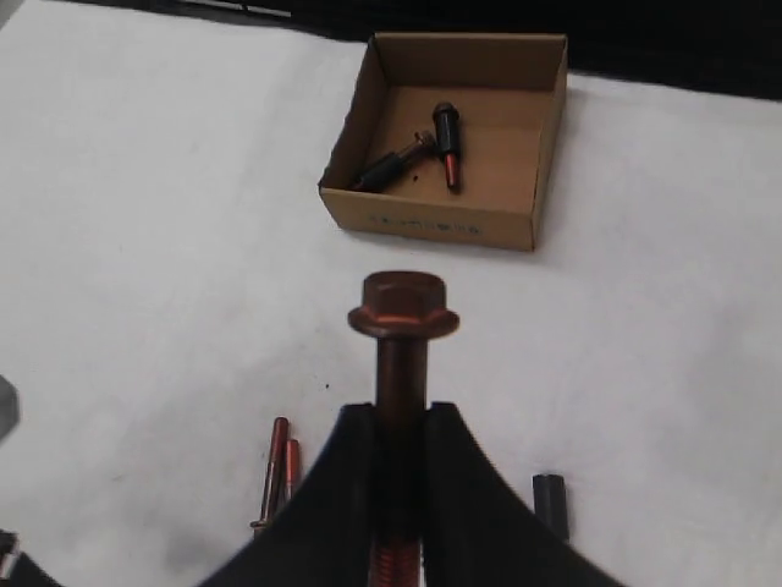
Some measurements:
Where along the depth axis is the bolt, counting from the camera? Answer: approx. 0.100 m
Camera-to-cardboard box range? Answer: approx. 0.422 m
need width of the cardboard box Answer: approx. 0.152 m
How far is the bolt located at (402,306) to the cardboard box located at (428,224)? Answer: approx. 0.324 m
